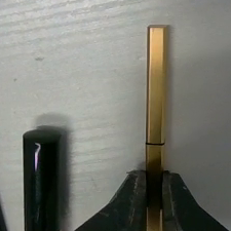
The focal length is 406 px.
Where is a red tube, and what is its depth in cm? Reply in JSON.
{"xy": [42, 189], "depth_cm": 14.5}
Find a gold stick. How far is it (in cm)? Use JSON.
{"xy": [155, 85], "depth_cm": 13.8}
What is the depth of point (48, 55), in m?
0.139
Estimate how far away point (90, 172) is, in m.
0.152
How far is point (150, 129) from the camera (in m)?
0.144
